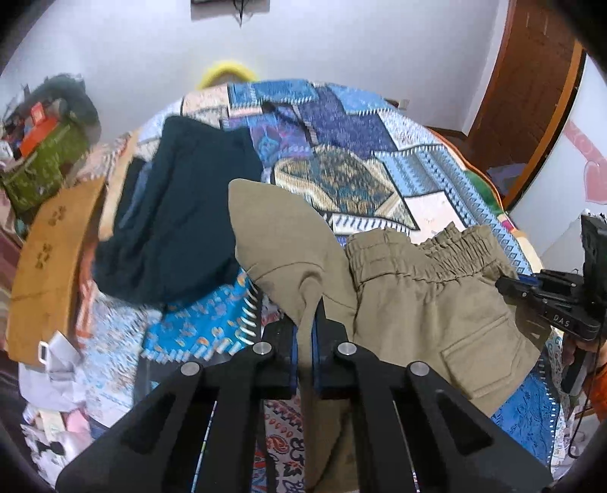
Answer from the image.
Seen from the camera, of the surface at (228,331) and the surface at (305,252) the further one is the surface at (228,331).
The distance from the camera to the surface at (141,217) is 10.3 inches.
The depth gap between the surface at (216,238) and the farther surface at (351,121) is 8.8 inches.
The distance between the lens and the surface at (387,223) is 12.1 inches.
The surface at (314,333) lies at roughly 3.6 inches from the camera.
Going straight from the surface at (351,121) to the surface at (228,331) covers 20.7 inches.
